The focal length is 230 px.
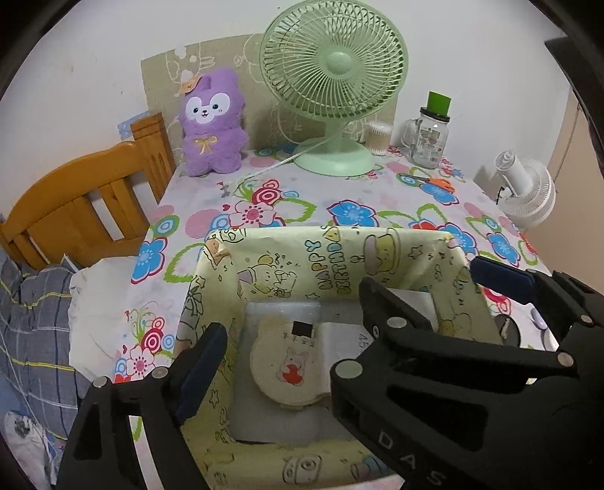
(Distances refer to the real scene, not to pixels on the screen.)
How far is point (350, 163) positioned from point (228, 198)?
0.232 meters

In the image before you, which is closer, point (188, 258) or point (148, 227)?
point (188, 258)

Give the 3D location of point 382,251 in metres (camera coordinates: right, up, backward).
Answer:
(0.060, 0.010, -0.172)

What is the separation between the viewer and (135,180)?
0.444 m

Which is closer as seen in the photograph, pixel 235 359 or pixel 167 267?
pixel 235 359

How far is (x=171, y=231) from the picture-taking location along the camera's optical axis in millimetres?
303

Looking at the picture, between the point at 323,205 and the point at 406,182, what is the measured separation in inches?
7.62

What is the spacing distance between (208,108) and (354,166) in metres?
0.298

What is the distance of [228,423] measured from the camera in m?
0.134

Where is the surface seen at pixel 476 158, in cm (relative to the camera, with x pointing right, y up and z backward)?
(62.3, 38.1, -60.7)

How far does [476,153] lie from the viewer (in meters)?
0.590

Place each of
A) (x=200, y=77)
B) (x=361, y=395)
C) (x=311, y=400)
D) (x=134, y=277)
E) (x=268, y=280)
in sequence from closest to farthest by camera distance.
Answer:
(x=361, y=395), (x=311, y=400), (x=268, y=280), (x=134, y=277), (x=200, y=77)

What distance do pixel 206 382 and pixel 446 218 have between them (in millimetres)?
397

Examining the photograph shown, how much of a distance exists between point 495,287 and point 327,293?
5.49 inches

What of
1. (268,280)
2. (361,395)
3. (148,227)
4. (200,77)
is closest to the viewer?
(361,395)

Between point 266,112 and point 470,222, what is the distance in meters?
0.471

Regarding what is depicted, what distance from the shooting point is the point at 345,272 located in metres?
0.187

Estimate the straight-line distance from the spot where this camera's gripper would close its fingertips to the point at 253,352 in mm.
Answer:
67

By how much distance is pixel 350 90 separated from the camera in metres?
0.254

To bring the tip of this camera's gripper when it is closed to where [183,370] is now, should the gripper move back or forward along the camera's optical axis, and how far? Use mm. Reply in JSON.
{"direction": "back", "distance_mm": 58}

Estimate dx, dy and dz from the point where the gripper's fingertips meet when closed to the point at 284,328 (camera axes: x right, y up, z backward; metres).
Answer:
(-0.017, -0.020, -0.060)

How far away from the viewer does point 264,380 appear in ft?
0.525

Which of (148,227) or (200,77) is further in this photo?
(148,227)

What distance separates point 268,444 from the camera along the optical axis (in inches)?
5.30

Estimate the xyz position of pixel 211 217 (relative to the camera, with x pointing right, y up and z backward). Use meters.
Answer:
(-0.137, 0.068, -0.321)

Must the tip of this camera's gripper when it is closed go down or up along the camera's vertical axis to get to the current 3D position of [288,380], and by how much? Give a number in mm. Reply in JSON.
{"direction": "down", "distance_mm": 55}

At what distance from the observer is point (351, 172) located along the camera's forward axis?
403 millimetres
